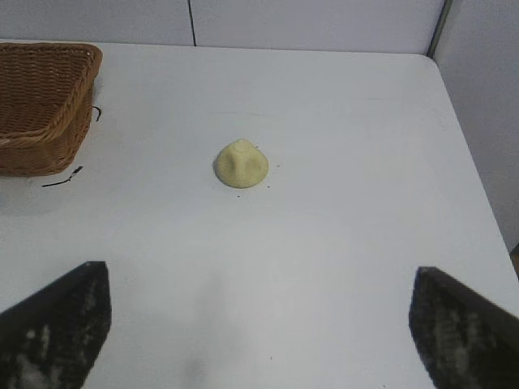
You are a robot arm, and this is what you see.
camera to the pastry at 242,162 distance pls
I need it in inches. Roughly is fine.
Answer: It's roughly 18 in from the lens.
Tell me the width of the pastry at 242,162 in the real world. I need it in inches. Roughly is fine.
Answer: The pastry at 242,162: about 2 in.
